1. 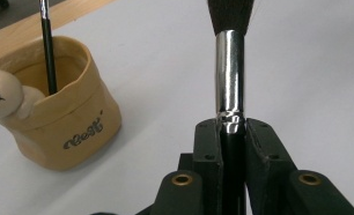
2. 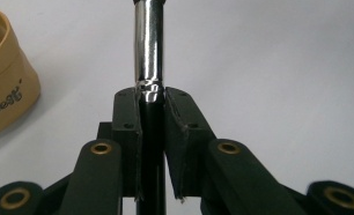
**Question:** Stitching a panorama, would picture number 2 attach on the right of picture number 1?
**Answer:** yes

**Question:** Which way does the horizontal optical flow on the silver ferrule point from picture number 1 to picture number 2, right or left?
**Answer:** left

